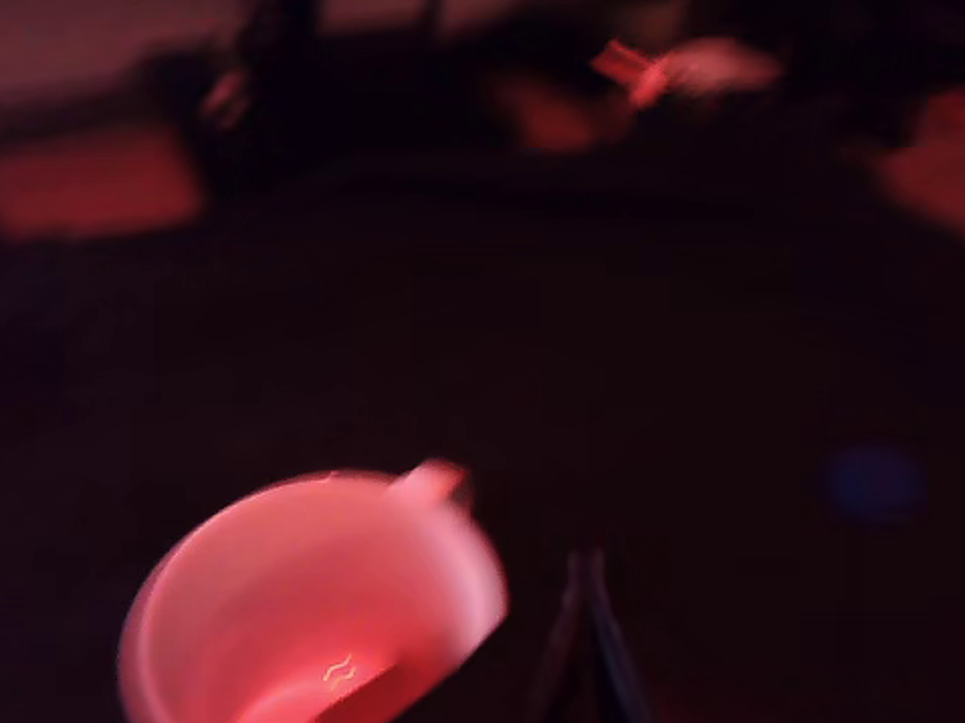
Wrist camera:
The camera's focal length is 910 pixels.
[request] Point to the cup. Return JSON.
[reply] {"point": [309, 618]}
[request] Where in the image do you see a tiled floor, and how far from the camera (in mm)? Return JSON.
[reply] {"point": null, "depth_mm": null}
